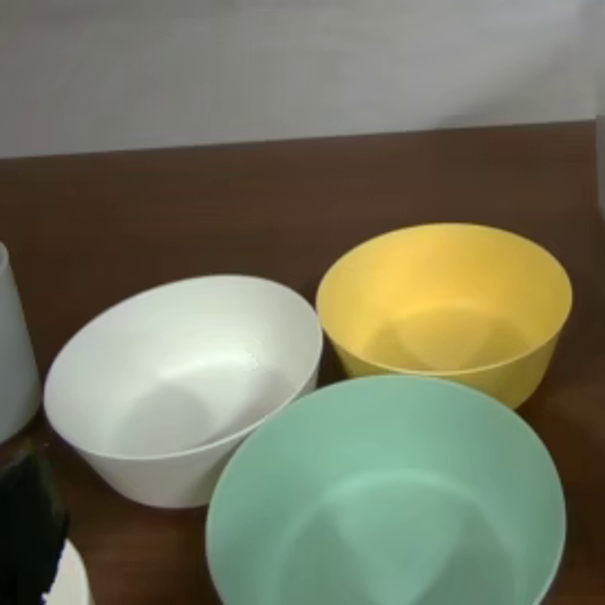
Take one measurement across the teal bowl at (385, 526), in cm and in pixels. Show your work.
Real size ≈ 11.9 cm
Opposite edges: (213, 501), (561, 501)
Size in the image = 561 − 213 = 348 px
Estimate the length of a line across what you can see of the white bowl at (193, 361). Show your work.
Real size ≈ 11.6 cm
Opposite edges: (95, 467), (267, 281)
Size in the image = √((267 − 95)² + (467 − 281)²) = 253 px
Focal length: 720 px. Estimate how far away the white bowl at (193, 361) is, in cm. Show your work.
Distance = focal length × real size ÷ size in the image = 720 × 11.6 ÷ 253 = 33.0 cm
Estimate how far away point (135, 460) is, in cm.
26.3
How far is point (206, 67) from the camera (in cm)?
59.2
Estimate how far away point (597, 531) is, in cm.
27.6
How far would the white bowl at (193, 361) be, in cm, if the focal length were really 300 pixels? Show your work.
Distance = focal length × real size ÷ size in the image = 300 × 11.6 ÷ 253 = 13.8 cm
